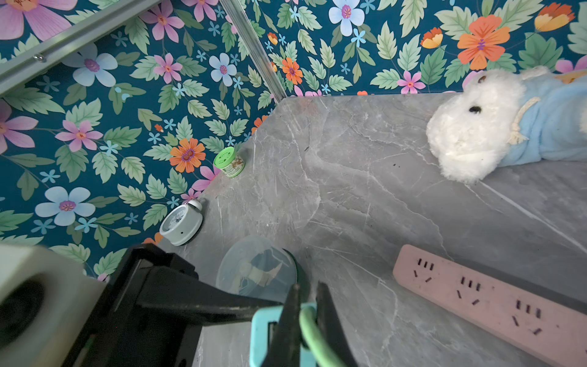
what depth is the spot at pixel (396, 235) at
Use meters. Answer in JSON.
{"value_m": 0.297}
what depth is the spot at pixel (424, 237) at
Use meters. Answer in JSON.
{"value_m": 0.280}
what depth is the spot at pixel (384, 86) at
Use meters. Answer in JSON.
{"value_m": 0.511}
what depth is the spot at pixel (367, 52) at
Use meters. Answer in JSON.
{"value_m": 0.480}
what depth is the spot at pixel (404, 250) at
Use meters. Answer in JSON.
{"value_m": 0.257}
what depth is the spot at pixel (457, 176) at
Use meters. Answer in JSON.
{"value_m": 0.268}
